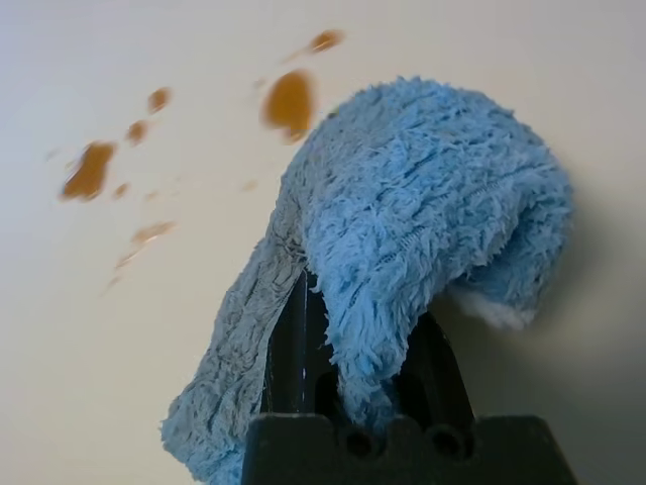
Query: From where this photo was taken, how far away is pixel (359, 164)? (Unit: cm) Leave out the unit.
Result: 9
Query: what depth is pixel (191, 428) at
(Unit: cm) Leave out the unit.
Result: 11
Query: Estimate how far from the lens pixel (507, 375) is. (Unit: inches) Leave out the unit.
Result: 5
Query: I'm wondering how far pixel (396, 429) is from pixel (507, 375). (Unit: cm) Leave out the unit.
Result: 8
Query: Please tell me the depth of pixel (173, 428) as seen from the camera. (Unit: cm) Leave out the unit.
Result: 11
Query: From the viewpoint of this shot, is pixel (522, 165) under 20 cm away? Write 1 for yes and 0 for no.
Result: 1
